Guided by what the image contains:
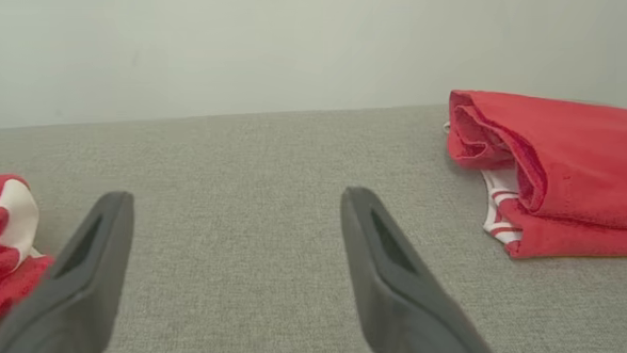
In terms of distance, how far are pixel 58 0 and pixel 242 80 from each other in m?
0.243

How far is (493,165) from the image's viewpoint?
34.8cm

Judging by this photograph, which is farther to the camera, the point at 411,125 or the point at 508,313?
the point at 411,125

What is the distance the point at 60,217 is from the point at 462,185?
0.829ft

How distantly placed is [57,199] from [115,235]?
0.859ft

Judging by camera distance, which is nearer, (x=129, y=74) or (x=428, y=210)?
(x=428, y=210)

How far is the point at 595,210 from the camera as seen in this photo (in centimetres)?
28.8

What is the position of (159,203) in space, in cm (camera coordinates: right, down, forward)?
(-9.7, 1.7, 32.1)

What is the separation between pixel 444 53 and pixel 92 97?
17.71 inches

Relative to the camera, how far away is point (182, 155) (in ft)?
1.244

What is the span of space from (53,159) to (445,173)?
0.282 m

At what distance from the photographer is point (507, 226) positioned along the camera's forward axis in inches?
11.80

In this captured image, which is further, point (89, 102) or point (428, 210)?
point (89, 102)

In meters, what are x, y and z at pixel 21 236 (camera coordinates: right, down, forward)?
(-0.138, 0.029, 0.235)

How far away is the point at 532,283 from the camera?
0.274 m

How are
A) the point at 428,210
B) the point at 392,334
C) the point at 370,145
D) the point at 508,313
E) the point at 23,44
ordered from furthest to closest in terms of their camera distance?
the point at 23,44 > the point at 370,145 > the point at 428,210 > the point at 508,313 > the point at 392,334

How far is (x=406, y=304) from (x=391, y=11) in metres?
0.588

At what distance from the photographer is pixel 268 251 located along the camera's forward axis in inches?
11.19

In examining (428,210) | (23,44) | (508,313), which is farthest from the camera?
(23,44)

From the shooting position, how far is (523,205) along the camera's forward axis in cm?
29.7

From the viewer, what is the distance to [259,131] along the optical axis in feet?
1.383

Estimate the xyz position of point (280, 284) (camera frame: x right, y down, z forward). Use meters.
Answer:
(-0.017, 0.054, 0.264)

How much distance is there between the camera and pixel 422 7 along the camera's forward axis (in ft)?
2.043
